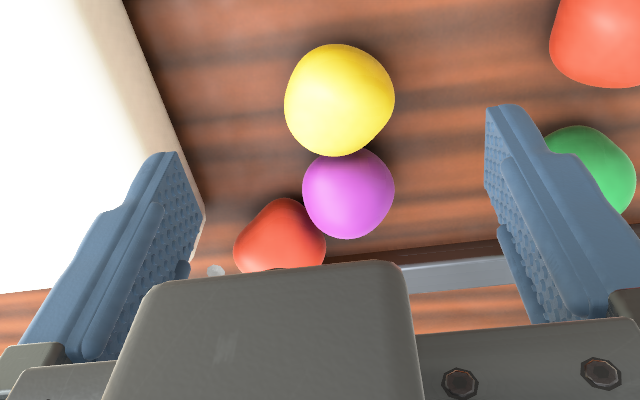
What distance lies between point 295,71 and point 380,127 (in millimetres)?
45

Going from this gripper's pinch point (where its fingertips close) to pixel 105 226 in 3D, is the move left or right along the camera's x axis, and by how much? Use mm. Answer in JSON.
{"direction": "left", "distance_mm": 59}

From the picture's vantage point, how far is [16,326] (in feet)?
1.198

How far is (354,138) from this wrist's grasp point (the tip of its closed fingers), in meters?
0.065

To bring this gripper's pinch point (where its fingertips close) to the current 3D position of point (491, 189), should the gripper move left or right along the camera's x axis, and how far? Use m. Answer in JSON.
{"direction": "right", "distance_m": 0.047}

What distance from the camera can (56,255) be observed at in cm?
24.4

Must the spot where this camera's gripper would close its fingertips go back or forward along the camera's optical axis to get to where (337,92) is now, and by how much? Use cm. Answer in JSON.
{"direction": "forward", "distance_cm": 4.5}

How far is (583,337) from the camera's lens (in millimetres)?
68

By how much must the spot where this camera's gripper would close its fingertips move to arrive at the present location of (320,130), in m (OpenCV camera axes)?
(-0.004, -0.020, 0.059)

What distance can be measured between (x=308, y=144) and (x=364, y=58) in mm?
45

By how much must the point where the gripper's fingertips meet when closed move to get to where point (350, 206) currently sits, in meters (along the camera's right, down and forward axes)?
(0.011, 0.014, 0.077)

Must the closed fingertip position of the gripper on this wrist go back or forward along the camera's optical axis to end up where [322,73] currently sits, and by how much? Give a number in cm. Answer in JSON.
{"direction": "forward", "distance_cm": 4.7}

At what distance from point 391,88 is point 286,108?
0.048 meters

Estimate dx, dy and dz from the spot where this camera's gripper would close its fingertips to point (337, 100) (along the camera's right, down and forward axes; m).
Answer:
(0.003, -0.031, 0.046)

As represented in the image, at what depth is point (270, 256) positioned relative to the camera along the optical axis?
259mm

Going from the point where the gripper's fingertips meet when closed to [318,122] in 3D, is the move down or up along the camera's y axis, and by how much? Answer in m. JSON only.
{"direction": "up", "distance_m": 0.023}

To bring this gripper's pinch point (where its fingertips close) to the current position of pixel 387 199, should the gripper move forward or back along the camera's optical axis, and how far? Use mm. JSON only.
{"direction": "forward", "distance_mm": 89}

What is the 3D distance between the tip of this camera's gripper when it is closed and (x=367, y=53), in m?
0.087

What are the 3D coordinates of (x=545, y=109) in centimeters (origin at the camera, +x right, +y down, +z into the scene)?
(11.5, -4.6, 25.0)

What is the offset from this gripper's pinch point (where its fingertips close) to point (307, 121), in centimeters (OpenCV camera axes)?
(-0.9, -2.4, 5.8)
